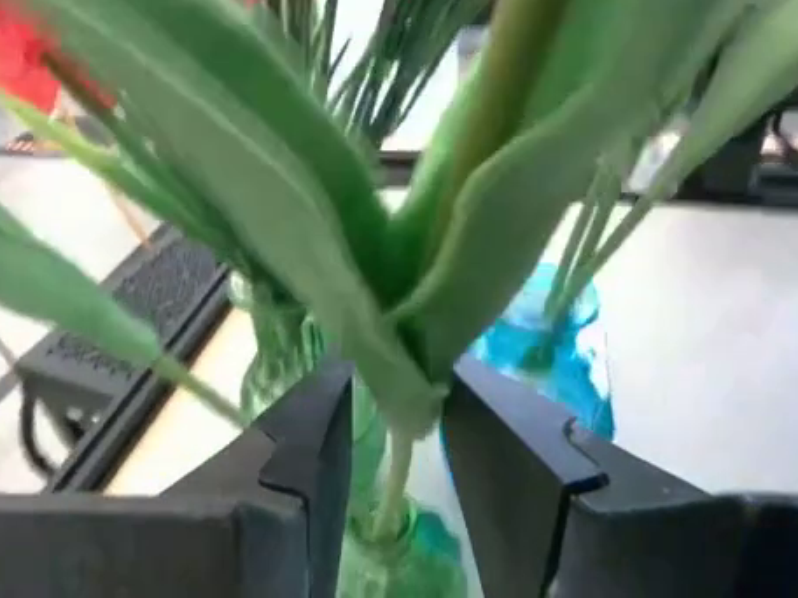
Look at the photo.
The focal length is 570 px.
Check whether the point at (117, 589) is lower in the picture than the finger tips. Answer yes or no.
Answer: yes
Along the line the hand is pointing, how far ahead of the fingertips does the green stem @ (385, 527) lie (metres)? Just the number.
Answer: 0.07
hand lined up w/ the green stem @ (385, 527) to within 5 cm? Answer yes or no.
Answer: no
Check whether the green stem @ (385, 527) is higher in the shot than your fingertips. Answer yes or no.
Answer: no
